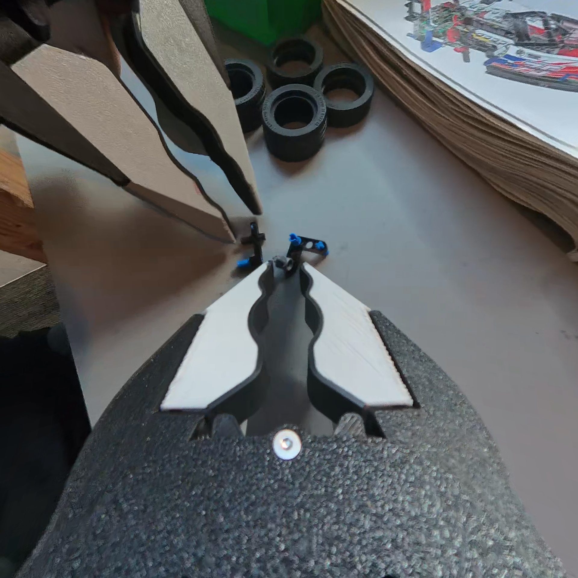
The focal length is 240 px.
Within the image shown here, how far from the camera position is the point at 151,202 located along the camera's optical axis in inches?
4.44

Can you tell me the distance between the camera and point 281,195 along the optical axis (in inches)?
6.66

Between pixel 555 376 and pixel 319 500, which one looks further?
pixel 555 376

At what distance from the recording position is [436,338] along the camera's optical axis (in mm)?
142

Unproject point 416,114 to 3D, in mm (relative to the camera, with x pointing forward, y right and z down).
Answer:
(170, 89, -122)

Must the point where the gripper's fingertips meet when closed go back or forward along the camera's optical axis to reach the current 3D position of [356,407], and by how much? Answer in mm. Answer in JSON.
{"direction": "back", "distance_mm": 89}

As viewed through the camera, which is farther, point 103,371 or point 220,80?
point 103,371

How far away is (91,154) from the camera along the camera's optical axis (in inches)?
3.57

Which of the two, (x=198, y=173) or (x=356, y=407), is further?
(x=198, y=173)

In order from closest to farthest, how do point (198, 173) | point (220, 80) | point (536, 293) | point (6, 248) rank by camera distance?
1. point (220, 80)
2. point (536, 293)
3. point (198, 173)
4. point (6, 248)

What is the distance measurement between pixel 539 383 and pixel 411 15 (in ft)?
0.81

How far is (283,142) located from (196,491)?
0.17 m

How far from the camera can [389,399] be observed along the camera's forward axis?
0.213 feet

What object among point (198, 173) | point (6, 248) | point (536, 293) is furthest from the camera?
point (6, 248)

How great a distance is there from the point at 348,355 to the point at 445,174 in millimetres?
157

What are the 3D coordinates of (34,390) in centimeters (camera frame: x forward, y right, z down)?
(18.4, -19.3, 7.7)

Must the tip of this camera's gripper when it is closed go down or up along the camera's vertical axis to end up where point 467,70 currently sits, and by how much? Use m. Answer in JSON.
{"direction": "up", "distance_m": 0.119}

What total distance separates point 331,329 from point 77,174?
22.4 cm

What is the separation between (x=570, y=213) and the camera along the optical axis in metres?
0.13

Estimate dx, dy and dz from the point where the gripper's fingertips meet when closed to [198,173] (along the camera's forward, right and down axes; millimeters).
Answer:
(25, -66, -70)

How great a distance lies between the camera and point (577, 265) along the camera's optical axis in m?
0.14

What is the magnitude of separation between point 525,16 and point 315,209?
19.2 centimetres

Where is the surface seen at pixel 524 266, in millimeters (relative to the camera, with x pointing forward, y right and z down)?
(147, 143, -14)

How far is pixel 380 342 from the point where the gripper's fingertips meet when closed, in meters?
0.08

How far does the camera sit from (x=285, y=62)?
19.2cm

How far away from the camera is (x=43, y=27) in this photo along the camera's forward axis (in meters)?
0.08

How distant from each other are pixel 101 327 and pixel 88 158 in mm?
109
